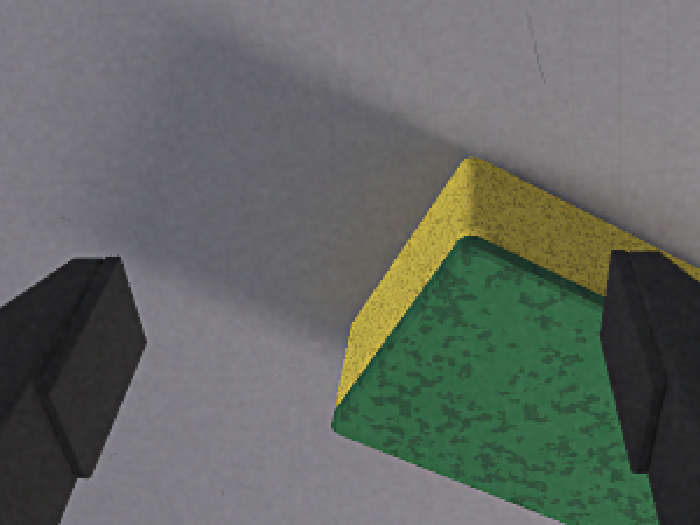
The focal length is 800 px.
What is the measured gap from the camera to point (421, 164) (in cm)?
19.6

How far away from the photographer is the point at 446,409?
0.635 feet

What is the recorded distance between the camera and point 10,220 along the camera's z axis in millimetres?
226

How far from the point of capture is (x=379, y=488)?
0.921 feet

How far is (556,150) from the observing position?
18.8 cm

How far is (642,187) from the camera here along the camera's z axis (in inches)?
7.51

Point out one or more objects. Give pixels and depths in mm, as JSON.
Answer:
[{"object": "sponge", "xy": [512, 355], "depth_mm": 180}]

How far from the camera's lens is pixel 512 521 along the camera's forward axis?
0.283m

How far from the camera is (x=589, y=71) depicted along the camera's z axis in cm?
17.4
